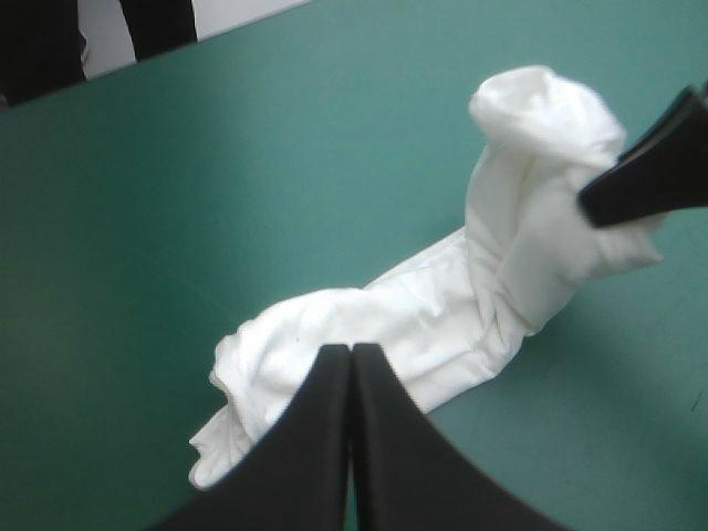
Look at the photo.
From where the camera stands, is the surface at (280, 309) or the surface at (321, 122) closer? Reply in plain English. I'd say the surface at (280, 309).
Where along the depth axis is the T-shirt located at (388, 321), counting from the camera (centimeters)? Reply in plain English. I'd estimate 42.9 cm.
Can you tell how far the surface at (462, 153) is from the camera (centimeters)? Reply in plain English. 52.1 cm.
